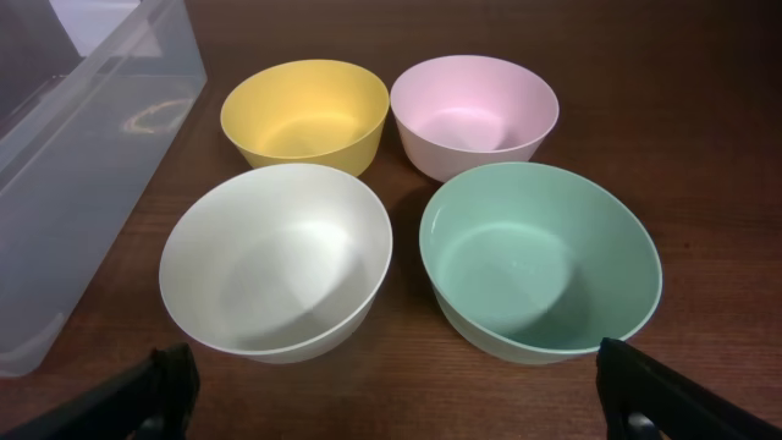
Query: Sweeping your gaze from the left side of the picture, which of the pink cup at column 473, row 104 or the yellow cup at column 302, row 115 would you notice later?
Result: the pink cup
Query: Turn the picture upside down. Is the pink cup at column 473, row 104 now to the left or right of the yellow cup at column 302, row 115?
Result: left
Query: In the camera view, is neither 'the gripper is right of the green cup at column 539, row 252' nor 'the green cup at column 539, row 252 is left of the gripper' false?
Result: no
Query: Drag the green cup at column 539, row 252 horizontally toward the nearest side edge of the frame. Which of its sides is at the front, left or right?
Result: right
